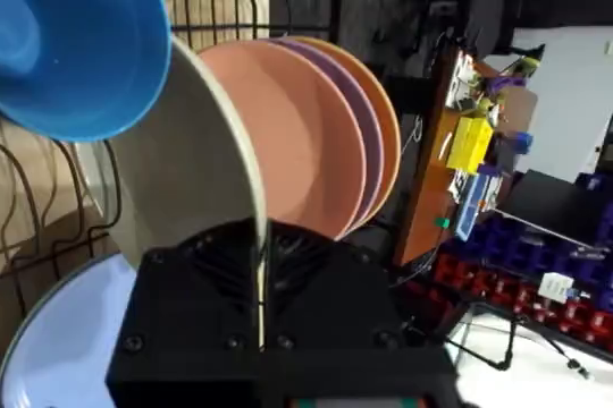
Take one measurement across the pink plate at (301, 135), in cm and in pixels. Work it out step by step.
Real size: about 15.2 cm
Opposite edges: (257, 40), (342, 236)
Size in pixels = sqrt((342 - 257)^2 + (236 - 40)^2) = 214 px
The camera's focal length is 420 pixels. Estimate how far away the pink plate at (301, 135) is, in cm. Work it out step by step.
Depth = focal length * real size / size in pixels = 420 * 15.2 / 214 = 29.8 cm
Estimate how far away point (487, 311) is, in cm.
226.1
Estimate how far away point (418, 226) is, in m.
1.374
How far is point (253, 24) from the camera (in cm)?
39.4
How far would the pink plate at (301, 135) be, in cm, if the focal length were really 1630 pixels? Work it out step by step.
Depth = focal length * real size / size in pixels = 1630 * 15.2 / 214 = 115.8 cm
